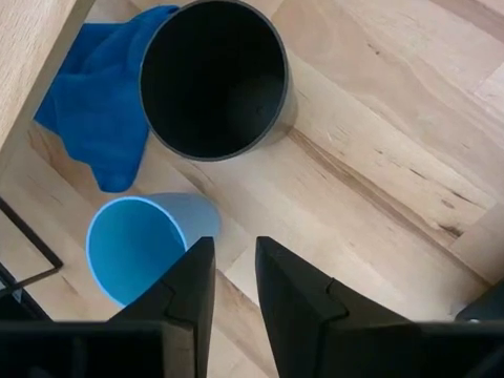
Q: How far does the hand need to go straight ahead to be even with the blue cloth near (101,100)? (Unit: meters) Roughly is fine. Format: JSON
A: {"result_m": 0.22}
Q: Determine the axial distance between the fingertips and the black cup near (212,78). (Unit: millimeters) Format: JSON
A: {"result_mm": 151}
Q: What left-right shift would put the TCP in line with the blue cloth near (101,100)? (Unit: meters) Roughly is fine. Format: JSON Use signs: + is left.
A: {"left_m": 0.11}
